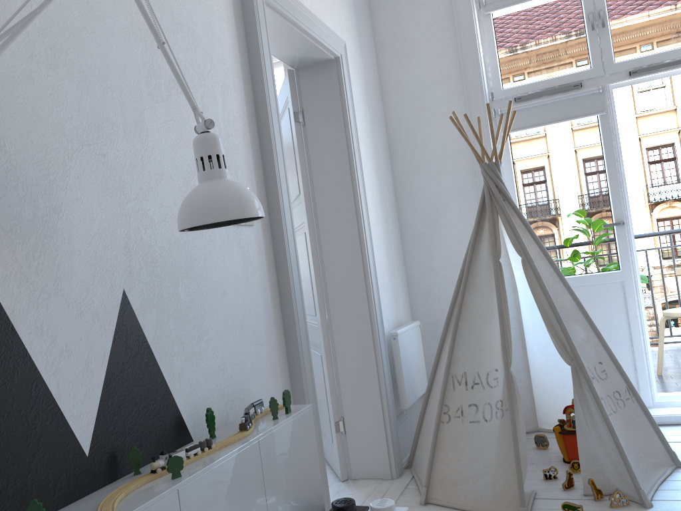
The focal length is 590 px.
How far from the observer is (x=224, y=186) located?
1.31m

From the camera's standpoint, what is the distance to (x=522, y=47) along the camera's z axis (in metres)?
3.47

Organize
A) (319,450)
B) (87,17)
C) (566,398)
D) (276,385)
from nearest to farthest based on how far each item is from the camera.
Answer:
(87,17) → (276,385) → (319,450) → (566,398)

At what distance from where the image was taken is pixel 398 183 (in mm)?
3626

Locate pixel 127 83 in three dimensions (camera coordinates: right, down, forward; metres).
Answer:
(-0.54, -0.45, 1.49)

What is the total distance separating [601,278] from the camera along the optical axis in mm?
3323

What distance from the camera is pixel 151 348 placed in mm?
1439

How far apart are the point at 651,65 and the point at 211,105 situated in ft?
8.44

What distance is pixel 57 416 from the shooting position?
1.16 meters

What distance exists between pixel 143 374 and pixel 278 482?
1.54 feet

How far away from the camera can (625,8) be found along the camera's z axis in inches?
128

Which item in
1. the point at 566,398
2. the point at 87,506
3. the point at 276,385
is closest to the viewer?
the point at 87,506

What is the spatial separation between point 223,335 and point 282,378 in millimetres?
374

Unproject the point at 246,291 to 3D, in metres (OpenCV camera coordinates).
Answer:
(-0.30, 0.10, 1.88)

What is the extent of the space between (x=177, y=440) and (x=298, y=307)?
73 centimetres

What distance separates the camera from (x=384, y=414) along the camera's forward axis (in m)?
2.84

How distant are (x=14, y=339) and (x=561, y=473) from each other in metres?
2.35

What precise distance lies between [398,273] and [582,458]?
144 cm

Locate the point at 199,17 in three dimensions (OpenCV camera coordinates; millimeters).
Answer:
(-440, -755, 1836)

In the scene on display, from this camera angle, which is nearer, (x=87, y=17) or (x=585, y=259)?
(x=87, y=17)

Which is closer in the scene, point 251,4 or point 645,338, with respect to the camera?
point 251,4

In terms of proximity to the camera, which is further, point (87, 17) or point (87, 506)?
point (87, 17)

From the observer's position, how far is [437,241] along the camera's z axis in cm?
354
